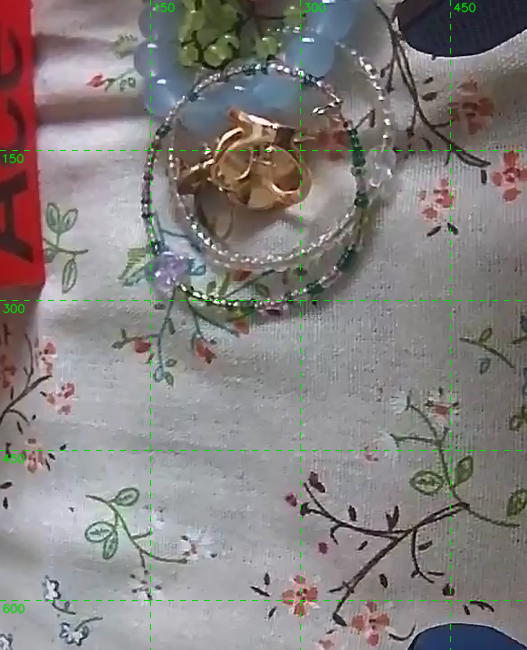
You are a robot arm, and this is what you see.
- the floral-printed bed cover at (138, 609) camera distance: 7.0 inches.
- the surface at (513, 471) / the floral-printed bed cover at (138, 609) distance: 4.4 inches.
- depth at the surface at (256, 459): 6.5 inches.
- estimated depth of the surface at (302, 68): 6.0 inches.
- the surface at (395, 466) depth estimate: 5.9 inches.
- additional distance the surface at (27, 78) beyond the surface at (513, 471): 1.8 inches.
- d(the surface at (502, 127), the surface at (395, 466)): 3.1 inches.
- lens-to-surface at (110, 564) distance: 7.1 inches.
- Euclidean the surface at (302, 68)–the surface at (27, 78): 3.4 inches.
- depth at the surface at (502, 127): 5.3 inches.
